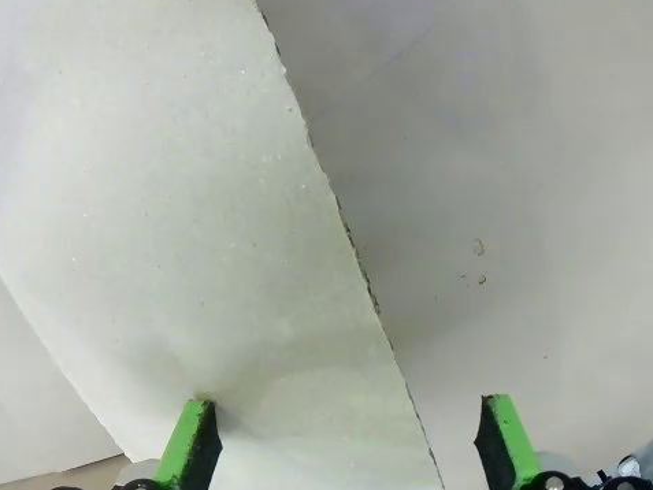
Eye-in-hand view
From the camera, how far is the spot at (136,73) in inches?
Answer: 4.1 inches
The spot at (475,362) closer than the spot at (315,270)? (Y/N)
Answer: N
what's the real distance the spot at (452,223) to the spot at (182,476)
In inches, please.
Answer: 8.1 inches
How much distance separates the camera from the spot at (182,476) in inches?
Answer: 4.2 inches
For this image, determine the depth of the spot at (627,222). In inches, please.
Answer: 11.4 inches
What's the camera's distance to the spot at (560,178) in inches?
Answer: 10.7 inches
